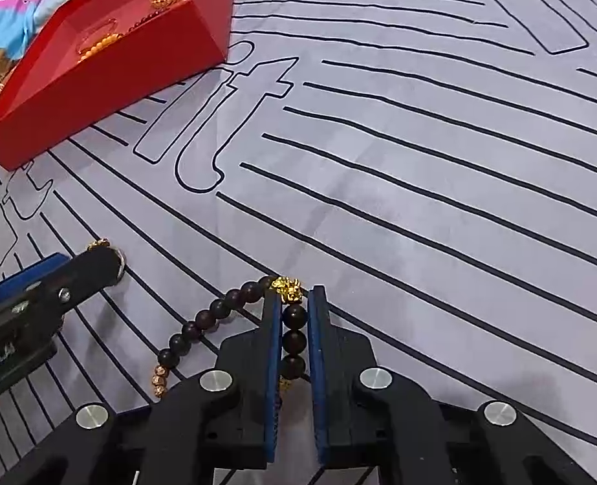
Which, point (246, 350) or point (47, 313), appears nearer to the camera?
point (246, 350)

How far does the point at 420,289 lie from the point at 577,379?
0.064m

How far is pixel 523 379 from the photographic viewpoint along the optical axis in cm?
10.7

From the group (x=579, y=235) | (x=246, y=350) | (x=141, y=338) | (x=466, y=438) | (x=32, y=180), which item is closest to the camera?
(x=466, y=438)

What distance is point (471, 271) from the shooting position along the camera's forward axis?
128 millimetres

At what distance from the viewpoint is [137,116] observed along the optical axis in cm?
24.5

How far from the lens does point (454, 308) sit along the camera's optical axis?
0.411 ft

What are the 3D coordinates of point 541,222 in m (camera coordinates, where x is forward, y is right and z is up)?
(0.124, 0.087, 0.005)

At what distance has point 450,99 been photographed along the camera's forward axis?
161 mm

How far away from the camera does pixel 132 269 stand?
0.609ft

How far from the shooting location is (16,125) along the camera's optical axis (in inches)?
9.78

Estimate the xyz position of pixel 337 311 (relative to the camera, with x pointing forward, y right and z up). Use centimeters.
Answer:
(14.1, 1.4, -2.5)

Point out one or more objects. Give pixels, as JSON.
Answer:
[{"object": "black bead bracelet", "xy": [206, 319]}]

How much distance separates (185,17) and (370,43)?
10.9 cm

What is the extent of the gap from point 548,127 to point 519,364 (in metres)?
0.096

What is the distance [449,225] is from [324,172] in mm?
58

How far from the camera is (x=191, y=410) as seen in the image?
6.9 cm

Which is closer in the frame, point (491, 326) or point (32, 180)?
point (491, 326)
